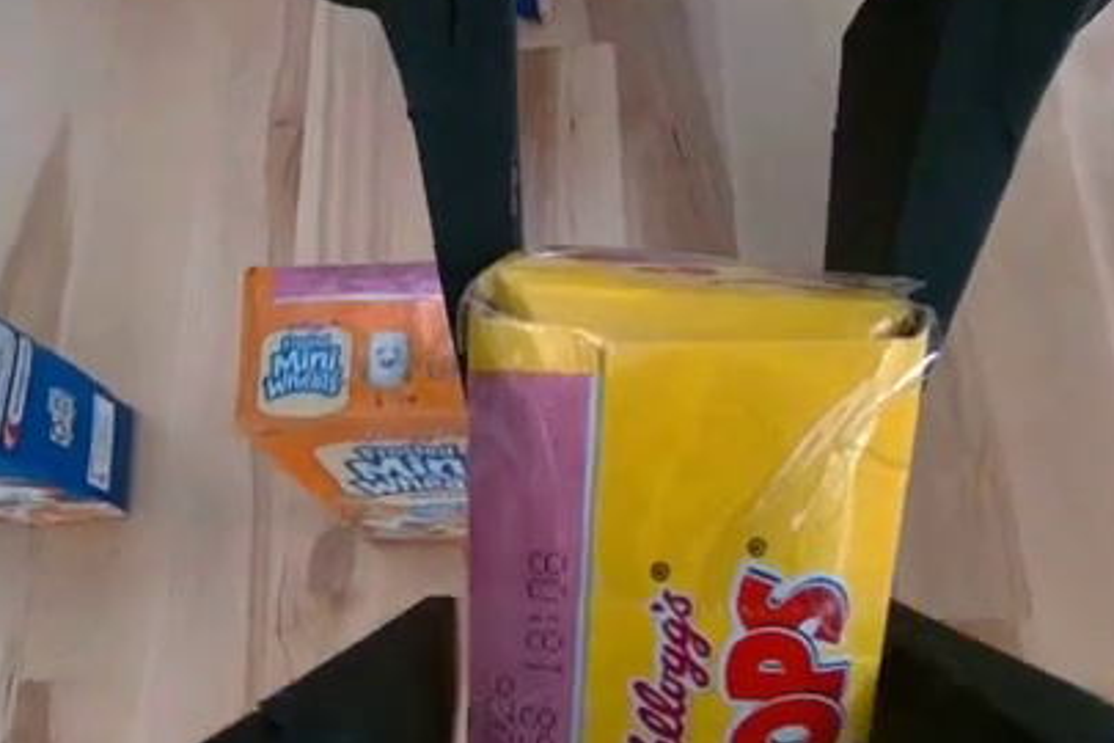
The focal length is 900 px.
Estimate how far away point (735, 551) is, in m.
0.085
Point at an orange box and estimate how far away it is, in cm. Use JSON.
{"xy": [350, 392], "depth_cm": 20.4}
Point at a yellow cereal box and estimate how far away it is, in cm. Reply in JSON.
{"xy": [691, 383], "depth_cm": 8.3}
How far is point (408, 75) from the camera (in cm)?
9.0
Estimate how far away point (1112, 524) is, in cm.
31.0
